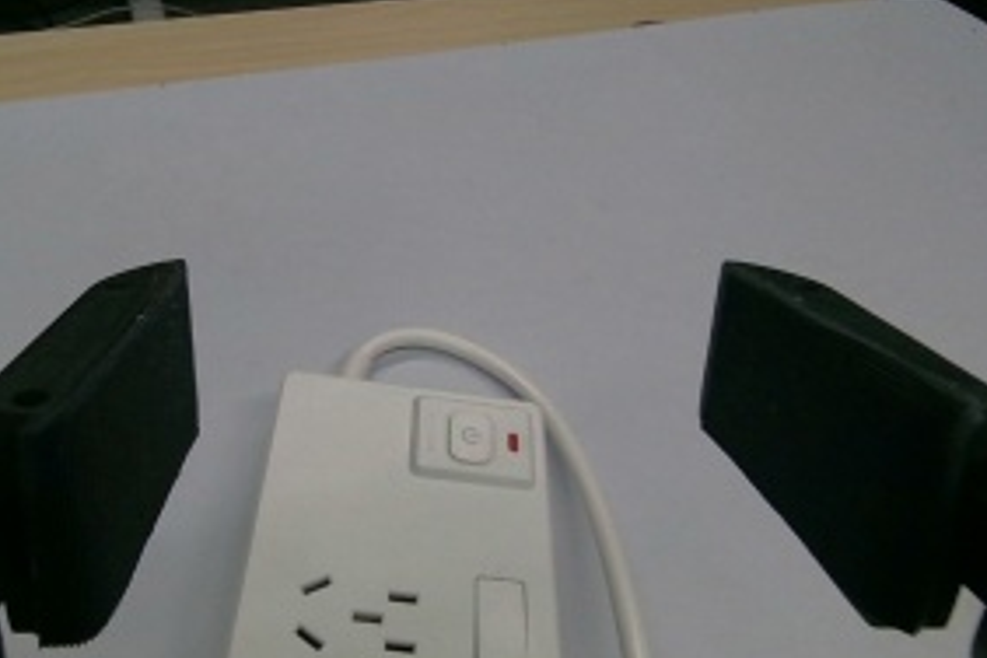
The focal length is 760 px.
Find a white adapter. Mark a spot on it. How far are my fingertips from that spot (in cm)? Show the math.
Where the fingertips would meet: at (467, 355), depth ~ 11.4 cm
White adapter: at (393, 628), depth ~ 19.8 cm
Forward = object depth - fingertip depth = 19.8 - 11.4 = 8.4 cm
Right of the fingertips ~ -1.2 cm
Down from the fingertips ~ 7.7 cm
Straight-line distance = sqrt(forward**2 + right**2 + down**2) = sqrt(8.4**2 + (-1.2)**2 + 7.7**2) = 11.5 cm
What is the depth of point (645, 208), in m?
0.373
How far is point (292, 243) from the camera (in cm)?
32.4
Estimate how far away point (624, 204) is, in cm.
37.2
